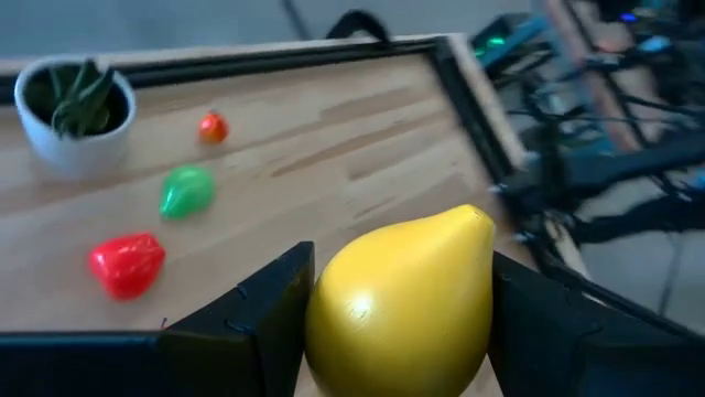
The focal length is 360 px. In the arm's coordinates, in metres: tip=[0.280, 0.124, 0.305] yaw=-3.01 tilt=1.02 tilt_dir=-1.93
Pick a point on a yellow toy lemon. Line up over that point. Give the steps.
Yellow toy lemon: pixel (399, 300)
Where the gripper would land: (387, 263)
Offset right in the picture ~ -0.017 m (measured parallel to the ground, though from here the point appears right of the landing spot)
Offset up in the picture ~ -0.018 m
Picture right, in the arm's axes = (cos(yaw), sin(yaw)) = (cos(-3.01), sin(-3.01)) = (-0.991, -0.131)
Picture up, in the arm's axes = (-sin(yaw), cos(yaw)) = (0.131, -0.991)
Move = offset right * picture right + offset up * picture up = -0.017 * (-0.991, -0.131) + (-0.018) * (0.131, -0.991) = (0.014, 0.020) m
New position = tip + move = (0.280, 0.124) + (0.014, 0.020) = (0.294, 0.144) m
Distance to move = sqrt(0.014**2 + 0.020**2) = 0.024 m
Already lined up (within 0.02 m)? 0.024 >= 0.02, so no
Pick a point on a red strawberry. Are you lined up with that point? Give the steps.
Red strawberry: pixel (126, 263)
Where the gripper would land: (387, 263)
Offset right in the picture ~ -0.053 m
Offset up in the picture ~ 0.063 m
Picture right, in the arm's axes = (cos(yaw), sin(yaw)) = (cos(-3.01), sin(-3.01)) = (-0.991, -0.131)
Picture up, in the arm's axes = (-sin(yaw), cos(yaw)) = (0.131, -0.991)
Move = offset right * picture right + offset up * picture up = -0.053 * (-0.991, -0.131) + 0.063 * (0.131, -0.991) = (0.061, -0.055) m
New position = tip + move = (0.280, 0.124) + (0.061, -0.055) = (0.341, 0.069) m
Distance to move = sqrt(0.061**2 + (-0.055)**2) = 0.082 m
Lined up (within 0.02 m)? 0.082 >= 0.02, so no
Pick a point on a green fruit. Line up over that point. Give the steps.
Green fruit: pixel (186, 190)
Where the gripper would land: (387, 263)
Offset right in the picture ~ -0.021 m
Offset up in the picture ~ 0.144 m
Picture right, in the arm's axes = (cos(yaw), sin(yaw)) = (cos(-3.01), sin(-3.01)) = (-0.991, -0.131)
Picture up, in the arm's axes = (-sin(yaw), cos(yaw)) = (0.131, -0.991)
Move = offset right * picture right + offset up * picture up = -0.021 * (-0.991, -0.131) + 0.144 * (0.131, -0.991) = (0.040, -0.140) m
New position = tip + move = (0.280, 0.124) + (0.040, -0.140) = (0.320, -0.016) m
Distance to move = sqrt(0.040**2 + (-0.140)**2) = 0.146 m
Already lined up (within 0.02 m)? 0.146 >= 0.02, so no
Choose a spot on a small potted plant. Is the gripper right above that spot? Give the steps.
Small potted plant: pixel (75, 110)
Where the gripper would land: (387, 263)
Offset right in the picture ~ -0.119 m
Offset up in the picture ~ 0.152 m
Picture right, in the arm's axes = (cos(yaw), sin(yaw)) = (cos(-3.01), sin(-3.01)) = (-0.991, -0.131)
Picture up, in the arm's axes = (-sin(yaw), cos(yaw)) = (0.131, -0.991)
Move = offset right * picture right + offset up * picture up = -0.119 * (-0.991, -0.131) + 0.152 * (0.131, -0.991) = (0.138, -0.135) m
New position = tip + move = (0.280, 0.124) + (0.138, -0.135) = (0.418, -0.011) m
Distance to move = sqrt(0.138**2 + (-0.135)**2) = 0.193 m
Lined up (within 0.02 m)? 0.193 >= 0.02, so no
